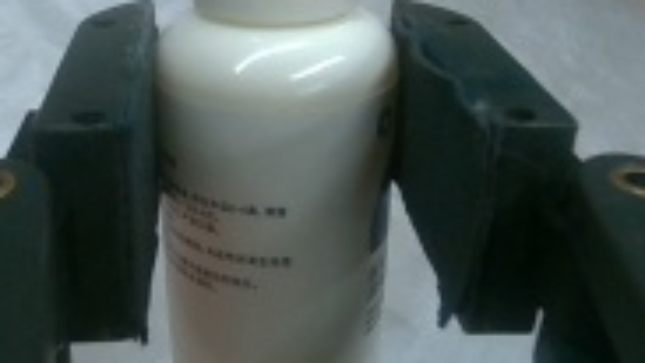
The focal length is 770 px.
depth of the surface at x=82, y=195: 70 millimeters
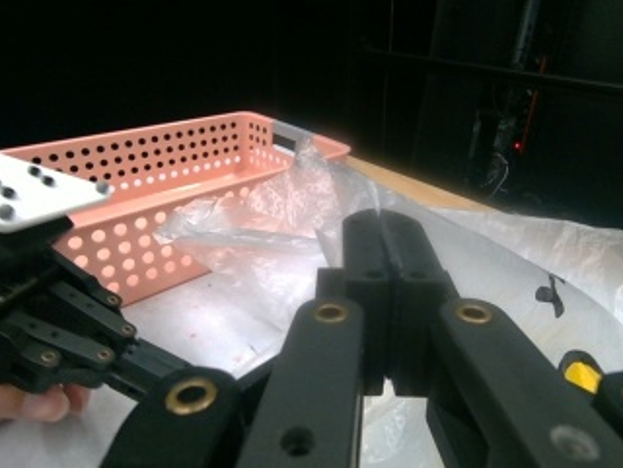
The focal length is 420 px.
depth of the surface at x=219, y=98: 1247 millimeters
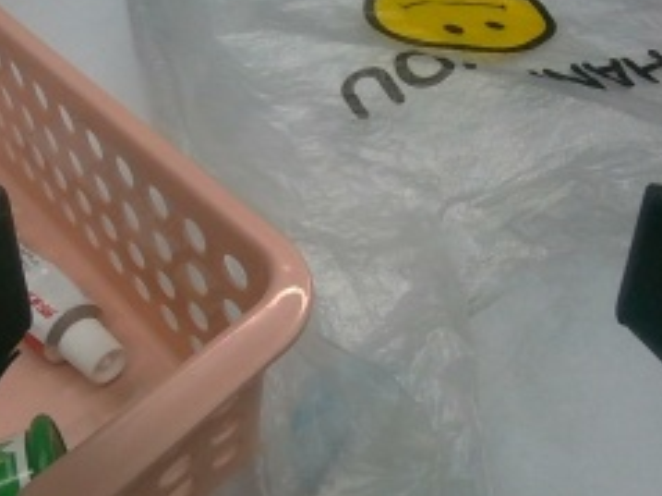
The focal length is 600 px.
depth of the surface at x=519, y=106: 308 millimeters
